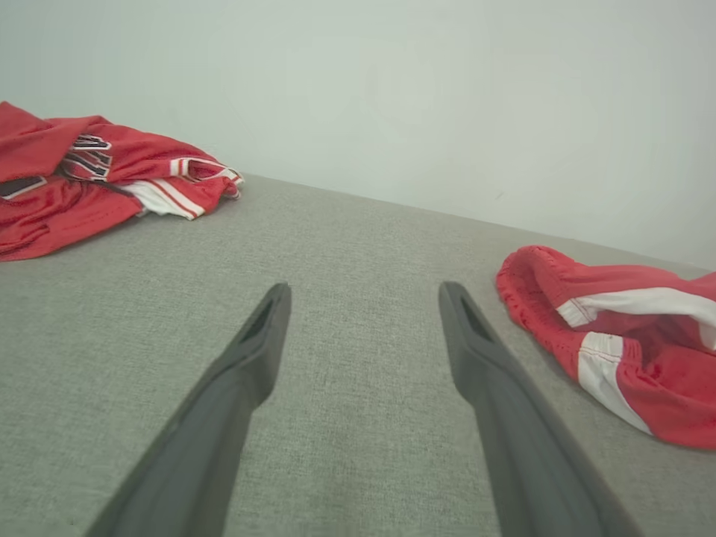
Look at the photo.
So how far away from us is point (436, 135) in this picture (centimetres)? 63.1 cm
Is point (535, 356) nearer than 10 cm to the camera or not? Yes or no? no
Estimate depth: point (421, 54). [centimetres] 57.6 cm
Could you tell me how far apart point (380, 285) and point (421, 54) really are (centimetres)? 45.0 cm
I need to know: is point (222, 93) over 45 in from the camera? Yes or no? no
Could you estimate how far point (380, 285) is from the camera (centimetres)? 30.5 cm
